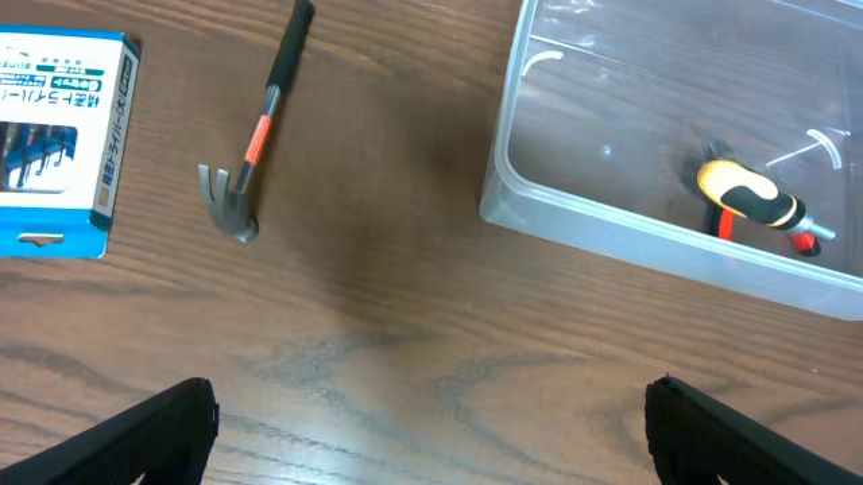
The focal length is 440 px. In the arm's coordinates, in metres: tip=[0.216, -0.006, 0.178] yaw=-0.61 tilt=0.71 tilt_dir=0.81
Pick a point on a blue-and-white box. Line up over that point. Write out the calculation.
Blue-and-white box: at (68, 68)
Going straight down, the gripper lands at: (392, 368)
Gap right in the image ≈ -0.214 m
Gap up in the image ≈ 0.184 m
Image right, in the arm's axes = (cos(yaw), sin(yaw)) = (cos(-0.61), sin(-0.61)) = (0.820, -0.573)
Image up, in the arm's axes = (-sin(yaw), cos(yaw)) = (0.573, 0.820)
Move = gap right × image right + gap up × image up = -0.214 × (0.820, -0.573) + 0.184 × (0.573, 0.820) = (-0.070, 0.274) m
Goal = tip + move = (0.216, -0.006) + (-0.070, 0.274) = (0.146, 0.268) m
Length of the move = √((-0.070)² + 0.274²) = 0.283 m
Lined up already (within 0.02 m)? 0.283 ≥ 0.02, so no
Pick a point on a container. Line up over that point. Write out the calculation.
Container: at (645, 78)
Going straight down, the gripper lands at: (392, 368)
Gap right in the image ≈ 0.197 m
Gap up in the image ≈ 0.226 m
Image right, in the arm's axes = (cos(yaw), sin(yaw)) = (cos(-0.61), sin(-0.61)) = (0.820, -0.573)
Image up, in the arm's axes = (-sin(yaw), cos(yaw)) = (0.573, 0.820)
Move = gap right × image right + gap up × image up = 0.197 × (0.820, -0.573) + 0.226 × (0.573, 0.820) = (0.291, 0.072) m
Goal = tip + move = (0.216, -0.006) + (0.291, 0.072) = (0.507, 0.066) m
Length of the move = √(0.291² + 0.072²) = 0.300 m
Lined up already (within 0.02 m)? 0.300 ≥ 0.02, so no
